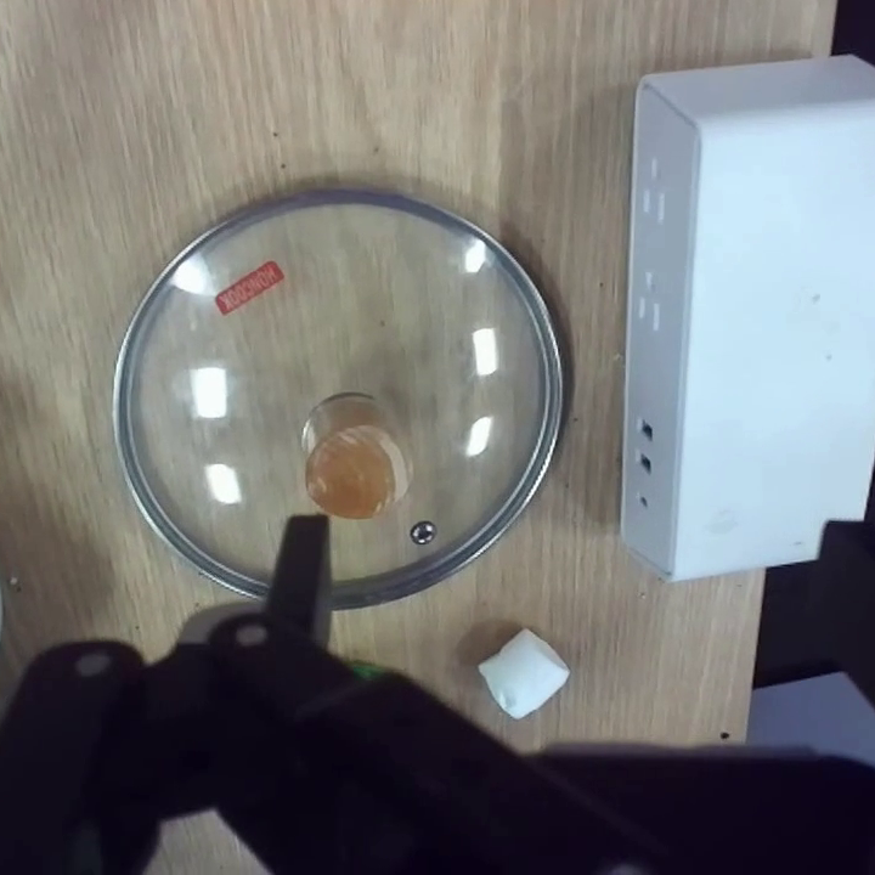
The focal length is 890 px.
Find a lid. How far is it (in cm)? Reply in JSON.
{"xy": [339, 372], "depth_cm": 34.1}
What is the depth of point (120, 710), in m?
0.10
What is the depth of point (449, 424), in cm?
35.2
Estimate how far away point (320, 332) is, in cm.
33.4
